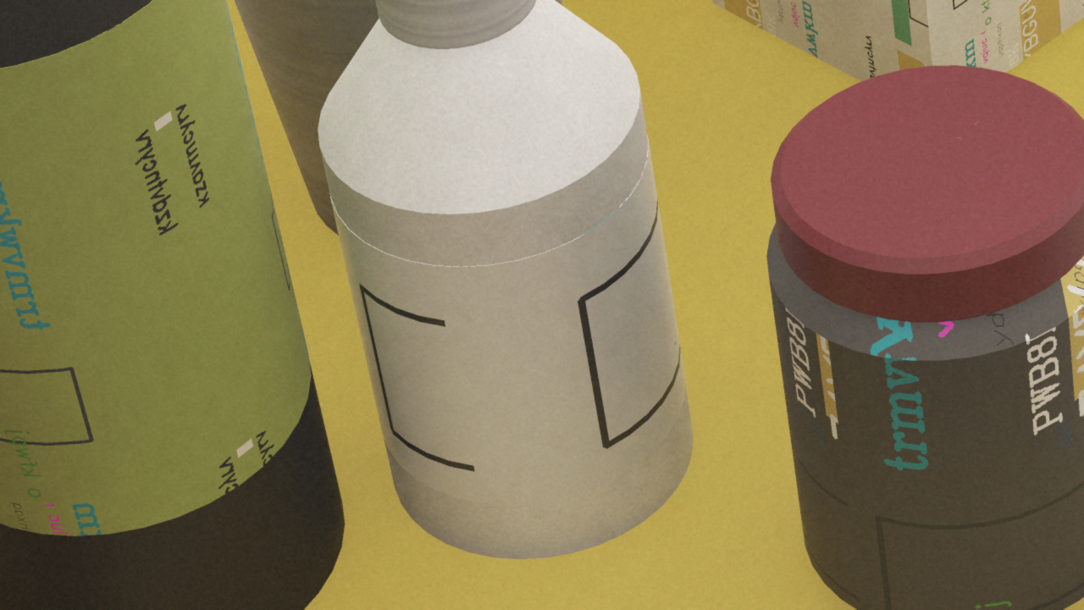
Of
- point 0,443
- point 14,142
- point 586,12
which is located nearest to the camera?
point 14,142

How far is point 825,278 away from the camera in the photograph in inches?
29.06

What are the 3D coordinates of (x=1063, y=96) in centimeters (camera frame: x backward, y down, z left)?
(-90.8, -4.6, -11.4)

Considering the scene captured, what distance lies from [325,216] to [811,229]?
19.3cm

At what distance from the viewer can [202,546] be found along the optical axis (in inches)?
31.14

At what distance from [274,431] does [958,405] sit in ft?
0.442

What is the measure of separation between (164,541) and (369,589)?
5.1 centimetres

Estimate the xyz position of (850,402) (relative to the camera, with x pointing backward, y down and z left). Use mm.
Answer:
(-751, 18, -56)

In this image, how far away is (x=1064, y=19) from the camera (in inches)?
36.31

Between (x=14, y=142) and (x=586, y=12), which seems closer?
(x=14, y=142)

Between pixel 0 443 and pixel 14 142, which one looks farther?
pixel 0 443

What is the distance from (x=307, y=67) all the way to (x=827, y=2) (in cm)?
12.4

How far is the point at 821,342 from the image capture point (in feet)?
2.448

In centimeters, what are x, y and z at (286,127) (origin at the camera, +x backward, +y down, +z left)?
(-89.2, -3.8, 5.5)

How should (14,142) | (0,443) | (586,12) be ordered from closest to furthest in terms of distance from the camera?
(14,142) < (0,443) < (586,12)

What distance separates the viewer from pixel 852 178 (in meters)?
0.746

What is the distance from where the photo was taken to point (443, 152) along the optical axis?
763mm

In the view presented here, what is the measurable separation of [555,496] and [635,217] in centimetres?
6.1

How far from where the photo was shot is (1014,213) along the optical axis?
732 mm

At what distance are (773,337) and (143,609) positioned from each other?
14.9cm

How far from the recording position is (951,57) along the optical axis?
899 millimetres

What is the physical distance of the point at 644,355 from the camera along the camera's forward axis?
80.3cm

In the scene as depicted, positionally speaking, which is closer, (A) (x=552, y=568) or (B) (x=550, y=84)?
(B) (x=550, y=84)
